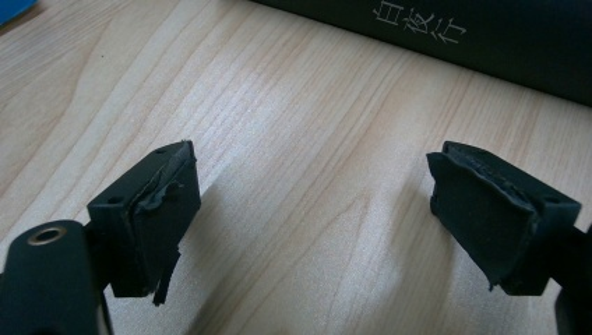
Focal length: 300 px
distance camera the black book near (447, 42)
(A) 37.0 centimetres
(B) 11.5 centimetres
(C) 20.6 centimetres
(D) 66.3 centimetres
B
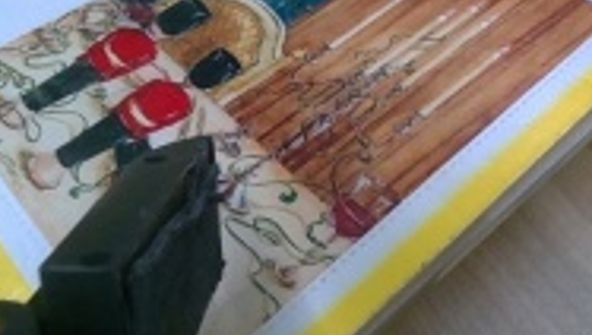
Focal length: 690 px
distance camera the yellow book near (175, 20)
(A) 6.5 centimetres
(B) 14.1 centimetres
B
